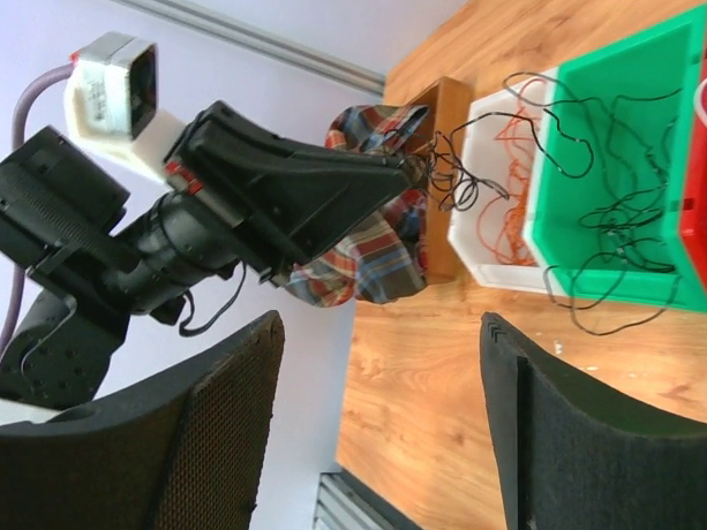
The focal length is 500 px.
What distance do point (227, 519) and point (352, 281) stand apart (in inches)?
23.61

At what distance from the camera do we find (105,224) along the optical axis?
30.8 centimetres

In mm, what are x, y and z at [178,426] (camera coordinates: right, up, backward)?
(-28, -26, -82)

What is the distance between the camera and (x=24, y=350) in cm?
31.8

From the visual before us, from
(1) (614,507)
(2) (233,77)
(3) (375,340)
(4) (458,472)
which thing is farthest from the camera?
(2) (233,77)

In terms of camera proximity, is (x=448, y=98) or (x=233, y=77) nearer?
(x=448, y=98)

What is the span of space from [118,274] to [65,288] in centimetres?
3.1

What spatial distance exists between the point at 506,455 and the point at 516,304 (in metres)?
0.405

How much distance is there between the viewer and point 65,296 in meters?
0.317

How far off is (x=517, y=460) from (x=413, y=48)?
84.4cm

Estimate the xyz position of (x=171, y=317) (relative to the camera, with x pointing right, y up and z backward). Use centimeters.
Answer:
(-12.6, -3.7, -36.1)

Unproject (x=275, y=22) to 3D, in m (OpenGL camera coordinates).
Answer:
(-0.129, 0.406, -0.837)

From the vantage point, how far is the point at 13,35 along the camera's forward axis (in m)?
0.764

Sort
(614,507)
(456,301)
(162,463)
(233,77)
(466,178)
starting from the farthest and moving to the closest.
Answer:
(233,77), (456,301), (466,178), (162,463), (614,507)

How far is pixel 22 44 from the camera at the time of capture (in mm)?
767

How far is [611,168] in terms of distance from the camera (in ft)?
1.274

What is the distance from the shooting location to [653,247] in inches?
13.94

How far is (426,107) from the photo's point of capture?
2.103ft

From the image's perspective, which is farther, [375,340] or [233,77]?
[233,77]

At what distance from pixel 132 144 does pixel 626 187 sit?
1.169 ft

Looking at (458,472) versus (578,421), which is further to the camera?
(458,472)

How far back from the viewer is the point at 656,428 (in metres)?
0.061

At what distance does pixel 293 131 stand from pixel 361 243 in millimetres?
403
